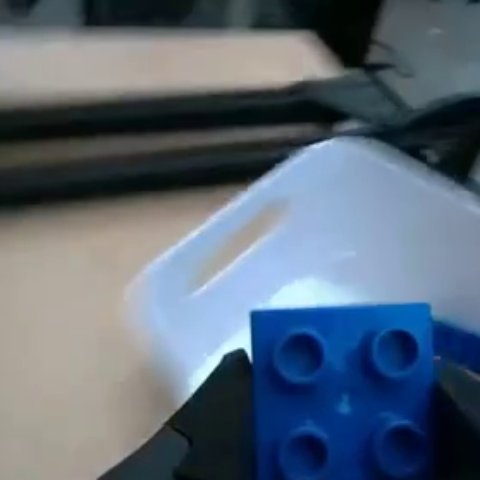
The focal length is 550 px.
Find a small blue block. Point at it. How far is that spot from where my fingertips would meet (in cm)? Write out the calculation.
Where the fingertips would meet: pixel (345, 376), depth: about 10.9 cm
Small blue block: pixel (341, 356), depth: about 8.7 cm
Forward = object depth - fingertip depth = 8.7 - 10.9 = -2.2 cm
Right of the fingertips: about -0.3 cm
Down from the fingertips: about -0.7 cm
Distance = sqrt(forward^2 + right^2 + down^2) = sqrt((-2.2)^2 + (-0.3)^2 + (-0.7)^2) = 2.3 cm
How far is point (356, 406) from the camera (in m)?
0.086
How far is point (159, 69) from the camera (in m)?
0.389
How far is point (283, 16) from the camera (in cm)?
202.8
